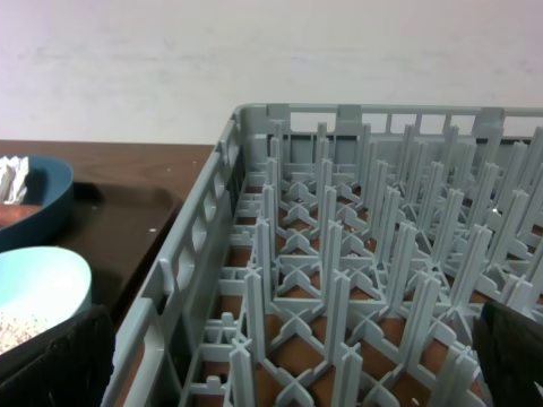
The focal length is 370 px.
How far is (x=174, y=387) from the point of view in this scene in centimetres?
23.1

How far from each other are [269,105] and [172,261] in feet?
1.02

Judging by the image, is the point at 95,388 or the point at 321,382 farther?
the point at 321,382

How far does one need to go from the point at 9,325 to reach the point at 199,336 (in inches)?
6.03

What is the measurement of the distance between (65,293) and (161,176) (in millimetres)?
245

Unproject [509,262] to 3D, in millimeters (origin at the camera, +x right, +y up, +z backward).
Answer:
(225, -56, -336)

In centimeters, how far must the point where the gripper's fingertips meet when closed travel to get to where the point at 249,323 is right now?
15.3

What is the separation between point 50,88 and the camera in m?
0.61

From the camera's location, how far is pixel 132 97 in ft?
1.96

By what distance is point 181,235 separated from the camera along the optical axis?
0.25m

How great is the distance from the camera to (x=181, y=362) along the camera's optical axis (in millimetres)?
249

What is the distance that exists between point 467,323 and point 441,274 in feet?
0.17

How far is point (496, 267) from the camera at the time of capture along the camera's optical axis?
0.33 metres

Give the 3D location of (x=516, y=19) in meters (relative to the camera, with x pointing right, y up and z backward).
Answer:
(0.336, 0.252, -0.483)

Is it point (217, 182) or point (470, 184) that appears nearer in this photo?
point (217, 182)

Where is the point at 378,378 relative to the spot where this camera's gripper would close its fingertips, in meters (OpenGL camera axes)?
(0.071, -0.089, -0.160)

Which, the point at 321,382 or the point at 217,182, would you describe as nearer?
the point at 321,382

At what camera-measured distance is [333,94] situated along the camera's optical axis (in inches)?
22.10

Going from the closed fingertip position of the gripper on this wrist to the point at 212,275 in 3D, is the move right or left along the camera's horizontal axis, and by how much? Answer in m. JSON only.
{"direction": "left", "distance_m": 0.053}

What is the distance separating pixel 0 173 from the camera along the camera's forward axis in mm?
431

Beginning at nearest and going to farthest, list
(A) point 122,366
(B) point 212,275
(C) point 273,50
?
(A) point 122,366
(B) point 212,275
(C) point 273,50

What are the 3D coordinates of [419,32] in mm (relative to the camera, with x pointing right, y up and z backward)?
(208, 241, -504)

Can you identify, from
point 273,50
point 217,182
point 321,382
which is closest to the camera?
point 321,382

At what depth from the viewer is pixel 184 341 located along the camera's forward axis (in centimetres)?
25.3

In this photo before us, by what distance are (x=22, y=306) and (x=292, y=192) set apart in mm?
291

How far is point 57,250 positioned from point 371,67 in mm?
463

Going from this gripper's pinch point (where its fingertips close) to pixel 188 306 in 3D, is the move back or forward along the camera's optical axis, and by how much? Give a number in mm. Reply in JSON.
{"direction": "forward", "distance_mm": 157}
